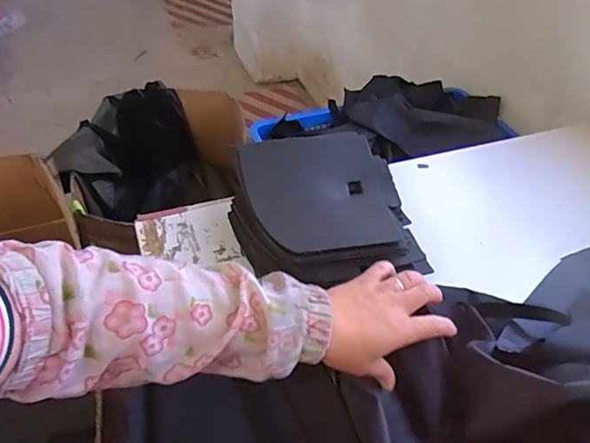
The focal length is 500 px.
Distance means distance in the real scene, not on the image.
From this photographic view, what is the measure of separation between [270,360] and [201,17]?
2666mm

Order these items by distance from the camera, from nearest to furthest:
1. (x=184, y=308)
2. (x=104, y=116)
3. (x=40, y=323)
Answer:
(x=40, y=323) < (x=184, y=308) < (x=104, y=116)

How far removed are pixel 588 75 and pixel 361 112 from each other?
474 mm

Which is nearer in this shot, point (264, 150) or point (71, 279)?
point (71, 279)

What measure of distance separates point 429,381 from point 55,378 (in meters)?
0.350

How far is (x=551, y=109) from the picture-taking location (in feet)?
3.496

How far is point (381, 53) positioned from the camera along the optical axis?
1815 millimetres

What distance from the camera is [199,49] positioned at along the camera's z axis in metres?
2.547

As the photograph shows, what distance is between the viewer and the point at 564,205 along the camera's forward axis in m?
0.781

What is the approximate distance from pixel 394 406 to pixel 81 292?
31.7 centimetres

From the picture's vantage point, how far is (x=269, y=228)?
62.4 centimetres

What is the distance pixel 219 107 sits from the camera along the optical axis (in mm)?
1414

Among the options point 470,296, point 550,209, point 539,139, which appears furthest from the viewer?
point 539,139

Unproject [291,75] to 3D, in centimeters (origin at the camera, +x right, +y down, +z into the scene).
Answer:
(-1.3, -65.2, 222.9)

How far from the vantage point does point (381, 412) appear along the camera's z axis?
1.553 feet

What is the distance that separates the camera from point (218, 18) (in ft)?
8.887

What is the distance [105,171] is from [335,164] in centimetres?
71.9

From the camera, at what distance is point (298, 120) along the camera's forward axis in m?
1.130

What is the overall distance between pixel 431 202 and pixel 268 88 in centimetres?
166.0

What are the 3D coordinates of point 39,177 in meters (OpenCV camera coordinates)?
(-0.501, -0.087, 1.004)

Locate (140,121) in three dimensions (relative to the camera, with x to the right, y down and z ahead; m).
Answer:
(-0.409, -0.264, 1.343)

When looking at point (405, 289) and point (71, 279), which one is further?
point (405, 289)

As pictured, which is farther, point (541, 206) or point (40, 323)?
point (541, 206)
